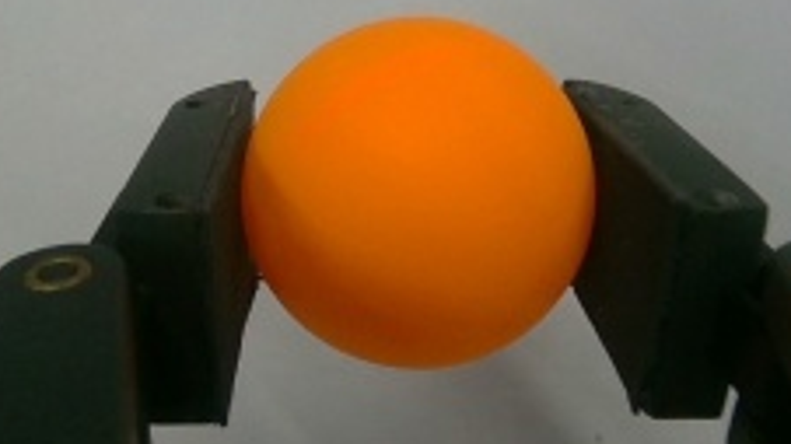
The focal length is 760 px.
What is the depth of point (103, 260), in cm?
7.4
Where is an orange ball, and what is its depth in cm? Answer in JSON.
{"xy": [418, 187], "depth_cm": 7.8}
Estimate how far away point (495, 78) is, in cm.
8.4
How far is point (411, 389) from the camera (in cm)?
13.8
